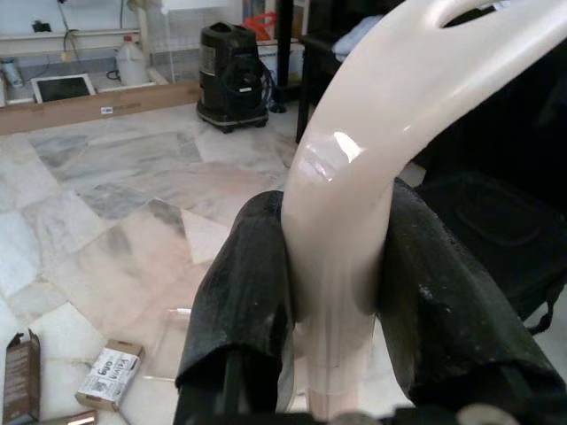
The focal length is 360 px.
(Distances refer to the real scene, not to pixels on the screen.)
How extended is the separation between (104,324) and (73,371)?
114 millimetres

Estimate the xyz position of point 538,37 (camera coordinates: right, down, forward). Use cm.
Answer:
(6.0, -4.0, 8.6)

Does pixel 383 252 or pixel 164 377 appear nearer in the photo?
pixel 383 252

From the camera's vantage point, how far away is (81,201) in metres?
1.188

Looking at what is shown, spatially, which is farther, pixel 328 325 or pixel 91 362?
pixel 91 362

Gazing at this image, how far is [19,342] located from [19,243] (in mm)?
368

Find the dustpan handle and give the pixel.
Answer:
[390, 132]

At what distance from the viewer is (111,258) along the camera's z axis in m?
1.006

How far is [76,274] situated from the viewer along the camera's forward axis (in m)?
0.957

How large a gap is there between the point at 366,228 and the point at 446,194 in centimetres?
97.8

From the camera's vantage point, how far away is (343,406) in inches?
4.37

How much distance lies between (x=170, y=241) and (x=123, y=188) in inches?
13.07

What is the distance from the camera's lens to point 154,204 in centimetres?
119.4

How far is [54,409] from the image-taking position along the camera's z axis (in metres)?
0.710

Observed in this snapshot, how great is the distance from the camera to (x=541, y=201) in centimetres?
101.8

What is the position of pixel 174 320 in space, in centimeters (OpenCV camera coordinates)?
(-26.6, 27.5, 87.3)

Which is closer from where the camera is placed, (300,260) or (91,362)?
(300,260)

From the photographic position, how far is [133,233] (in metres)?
1.090
